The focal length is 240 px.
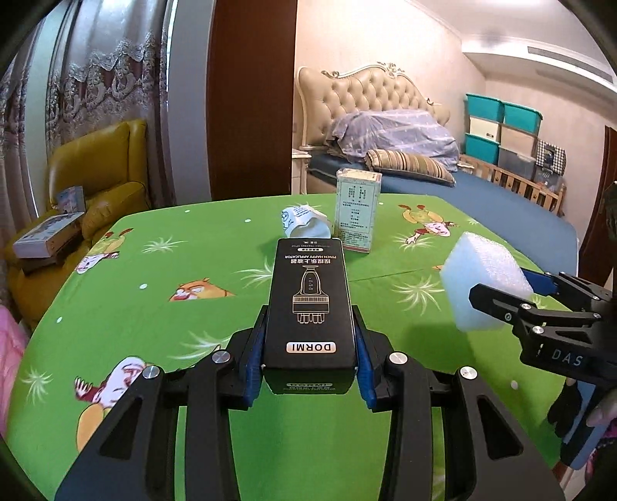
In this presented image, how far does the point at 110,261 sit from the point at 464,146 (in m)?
3.878

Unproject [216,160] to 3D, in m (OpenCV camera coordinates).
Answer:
(-0.286, -0.285, 0.646)

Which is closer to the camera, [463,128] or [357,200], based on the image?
[357,200]

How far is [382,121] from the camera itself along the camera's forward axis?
1.519m

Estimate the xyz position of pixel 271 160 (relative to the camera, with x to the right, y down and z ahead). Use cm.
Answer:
(-12.7, -30.3, 71.6)

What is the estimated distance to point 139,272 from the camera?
25.4 cm

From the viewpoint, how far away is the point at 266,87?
0.585 m

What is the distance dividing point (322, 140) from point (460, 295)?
1.931 metres

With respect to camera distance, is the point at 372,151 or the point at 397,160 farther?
the point at 372,151

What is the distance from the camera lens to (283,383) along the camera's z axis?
91 mm

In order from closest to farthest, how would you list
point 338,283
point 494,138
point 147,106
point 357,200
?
point 338,283, point 357,200, point 147,106, point 494,138

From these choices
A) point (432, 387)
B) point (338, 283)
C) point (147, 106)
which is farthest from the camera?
point (147, 106)

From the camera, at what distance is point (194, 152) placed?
126.5 cm

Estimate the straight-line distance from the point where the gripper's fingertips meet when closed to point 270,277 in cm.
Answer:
13.7

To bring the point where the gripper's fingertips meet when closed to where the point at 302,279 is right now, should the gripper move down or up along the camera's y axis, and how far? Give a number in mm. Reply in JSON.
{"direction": "up", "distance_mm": 22}

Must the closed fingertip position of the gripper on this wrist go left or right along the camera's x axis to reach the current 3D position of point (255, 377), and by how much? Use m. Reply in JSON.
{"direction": "left", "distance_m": 0.019}

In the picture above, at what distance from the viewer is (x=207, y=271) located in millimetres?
266

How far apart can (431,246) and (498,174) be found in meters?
3.184

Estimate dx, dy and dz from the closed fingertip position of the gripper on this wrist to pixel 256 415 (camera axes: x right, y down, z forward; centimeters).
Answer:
(-3.7, 7.5, 0.1)

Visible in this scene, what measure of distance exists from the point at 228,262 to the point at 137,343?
14.9 centimetres

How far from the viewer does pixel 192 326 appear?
194 mm

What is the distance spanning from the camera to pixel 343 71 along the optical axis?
1639 millimetres

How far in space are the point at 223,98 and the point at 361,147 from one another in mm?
1175

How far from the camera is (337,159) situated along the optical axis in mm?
1660

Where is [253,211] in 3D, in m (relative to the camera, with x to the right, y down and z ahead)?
(-0.104, -0.077, 0.417)

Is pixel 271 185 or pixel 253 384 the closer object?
pixel 253 384

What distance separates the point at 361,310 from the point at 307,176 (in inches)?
70.00
